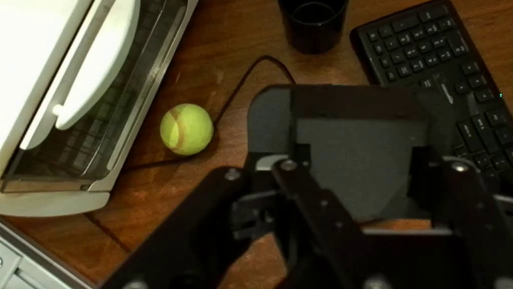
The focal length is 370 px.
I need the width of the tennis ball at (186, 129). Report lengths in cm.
Approximately 6.3cm
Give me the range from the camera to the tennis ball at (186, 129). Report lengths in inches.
Approximately 17.1in
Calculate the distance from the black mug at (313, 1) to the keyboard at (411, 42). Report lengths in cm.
Approximately 14.0cm
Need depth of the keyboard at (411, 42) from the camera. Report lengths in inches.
Approximately 18.4in
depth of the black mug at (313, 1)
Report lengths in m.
Approximately 0.500m
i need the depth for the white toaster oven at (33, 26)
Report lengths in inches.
Approximately 12.3in
